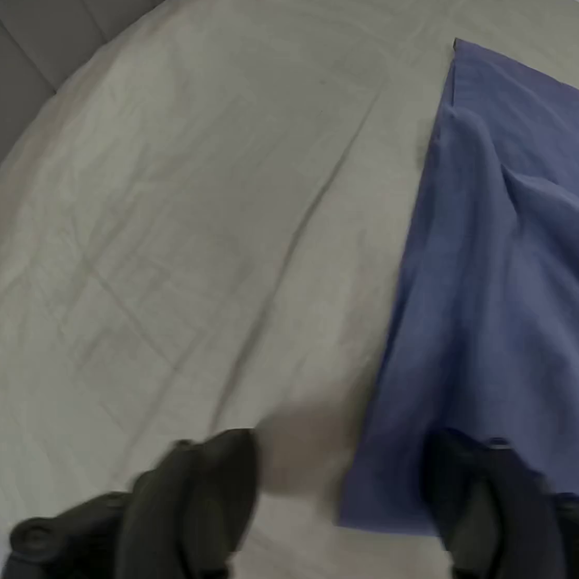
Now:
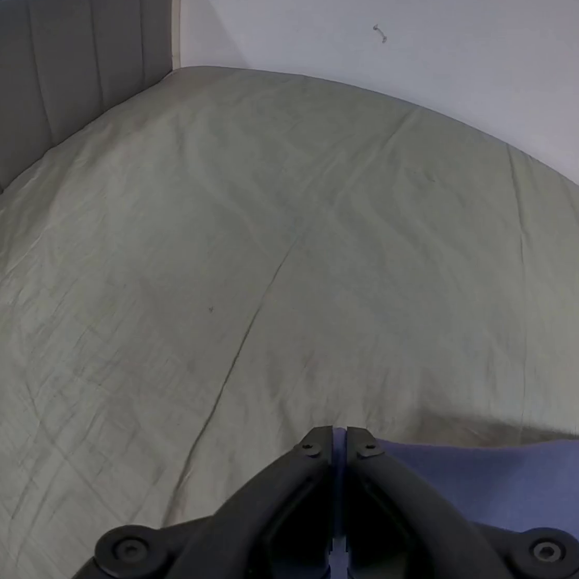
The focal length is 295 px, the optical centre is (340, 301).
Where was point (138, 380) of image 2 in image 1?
[221, 160]
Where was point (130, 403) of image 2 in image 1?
[206, 189]
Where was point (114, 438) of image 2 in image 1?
[178, 237]
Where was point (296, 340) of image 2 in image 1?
[440, 107]
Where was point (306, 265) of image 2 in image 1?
[433, 50]
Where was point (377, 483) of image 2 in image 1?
on the gripper
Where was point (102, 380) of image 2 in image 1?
[170, 174]
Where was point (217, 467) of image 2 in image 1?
[339, 254]
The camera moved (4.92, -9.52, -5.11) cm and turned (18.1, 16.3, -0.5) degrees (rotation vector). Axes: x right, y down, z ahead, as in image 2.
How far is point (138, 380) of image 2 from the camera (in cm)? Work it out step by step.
Match in image 1: (221, 160)
Lens distortion: too large to triangulate
Estimated depth ≈ 18.8 cm
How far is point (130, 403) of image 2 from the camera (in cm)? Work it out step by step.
Match in image 1: (206, 189)
Lens distortion: too large to triangulate
Estimated depth ≈ 17.7 cm
